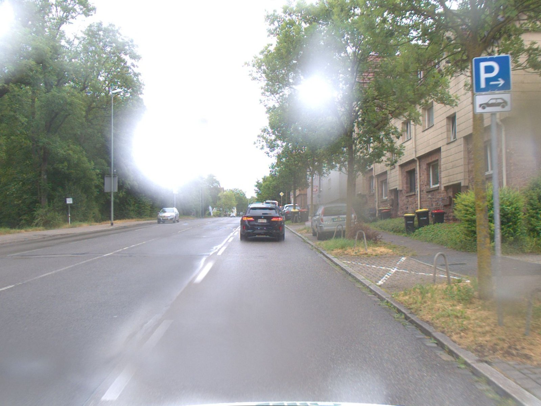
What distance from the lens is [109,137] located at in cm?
5180

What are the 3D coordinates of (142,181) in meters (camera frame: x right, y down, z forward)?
(-15.58, -2.55, 66.54)

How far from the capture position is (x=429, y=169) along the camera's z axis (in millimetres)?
26933

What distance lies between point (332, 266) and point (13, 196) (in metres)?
41.2

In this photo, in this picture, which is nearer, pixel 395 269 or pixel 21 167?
pixel 395 269

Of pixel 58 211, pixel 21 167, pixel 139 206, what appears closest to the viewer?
pixel 58 211

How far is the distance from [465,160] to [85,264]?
596 inches

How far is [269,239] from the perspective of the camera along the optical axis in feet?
74.6

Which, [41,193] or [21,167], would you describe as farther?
[21,167]

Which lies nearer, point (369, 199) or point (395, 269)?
point (395, 269)

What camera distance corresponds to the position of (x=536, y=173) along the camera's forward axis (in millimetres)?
18047

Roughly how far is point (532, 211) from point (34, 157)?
4061 centimetres

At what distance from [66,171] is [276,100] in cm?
3048

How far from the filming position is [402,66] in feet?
27.3

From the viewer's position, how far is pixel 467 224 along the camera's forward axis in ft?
51.9

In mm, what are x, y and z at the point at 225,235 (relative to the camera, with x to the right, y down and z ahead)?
(-2102, 1473, 25513)

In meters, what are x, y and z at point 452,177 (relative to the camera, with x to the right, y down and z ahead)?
(7.70, -1.02, 23.11)

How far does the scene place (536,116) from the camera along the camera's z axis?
59.7ft

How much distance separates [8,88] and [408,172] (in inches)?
826

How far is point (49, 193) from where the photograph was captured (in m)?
44.2

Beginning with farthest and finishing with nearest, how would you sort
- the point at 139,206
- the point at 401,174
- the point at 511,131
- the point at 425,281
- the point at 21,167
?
the point at 139,206
the point at 21,167
the point at 401,174
the point at 511,131
the point at 425,281

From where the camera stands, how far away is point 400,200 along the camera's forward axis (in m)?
31.8

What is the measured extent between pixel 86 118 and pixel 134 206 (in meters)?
15.5
